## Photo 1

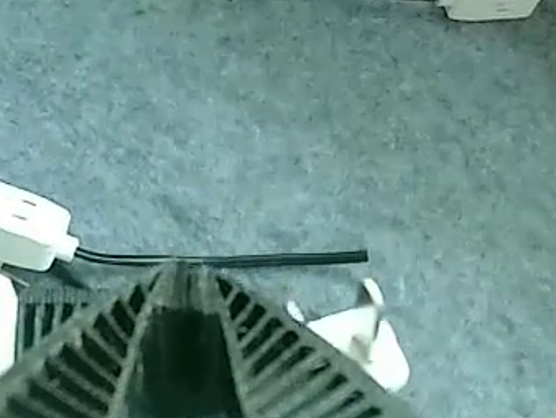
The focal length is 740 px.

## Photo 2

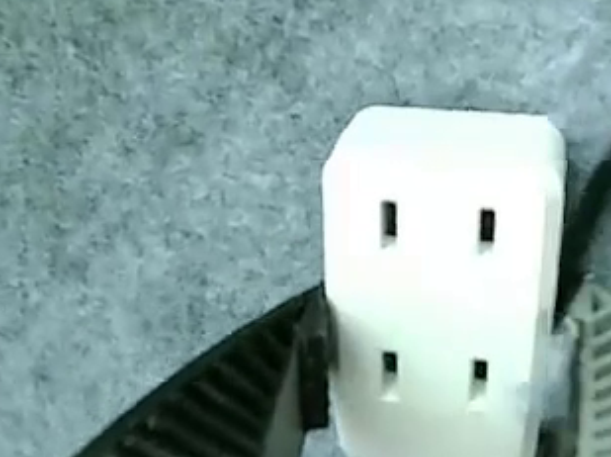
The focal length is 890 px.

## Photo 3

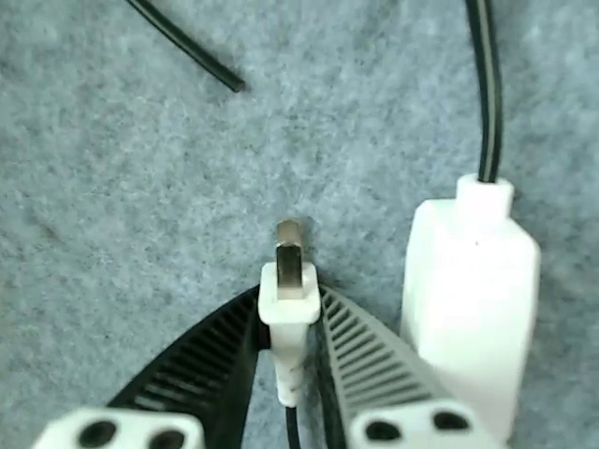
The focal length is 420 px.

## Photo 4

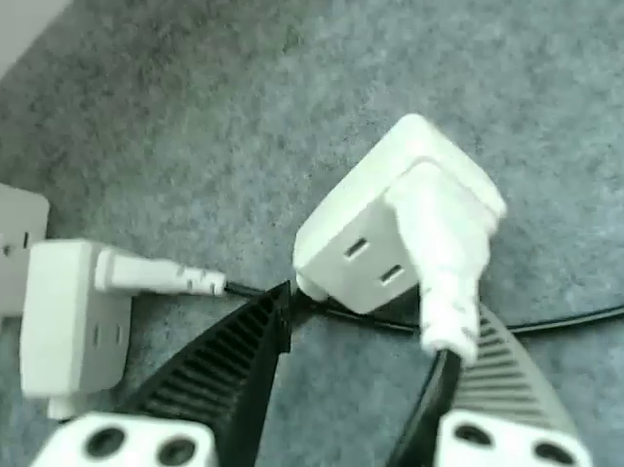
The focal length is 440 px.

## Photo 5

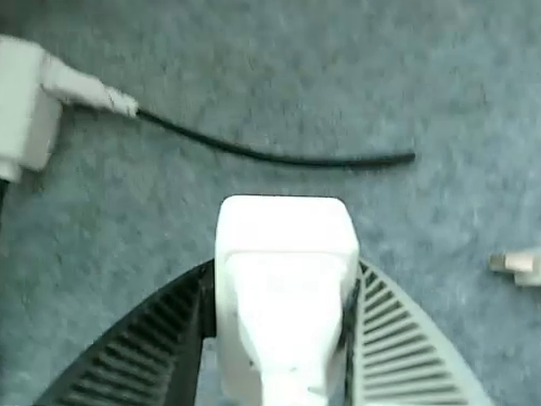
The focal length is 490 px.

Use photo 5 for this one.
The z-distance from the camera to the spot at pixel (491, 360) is 21.5 cm.
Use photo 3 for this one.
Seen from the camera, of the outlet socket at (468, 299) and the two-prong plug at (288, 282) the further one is the two-prong plug.
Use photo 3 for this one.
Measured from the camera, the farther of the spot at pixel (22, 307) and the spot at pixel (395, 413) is the spot at pixel (22, 307).
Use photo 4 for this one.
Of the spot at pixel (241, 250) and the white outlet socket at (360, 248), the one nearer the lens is the white outlet socket at (360, 248).
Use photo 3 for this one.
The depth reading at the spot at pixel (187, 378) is 8.7 cm.
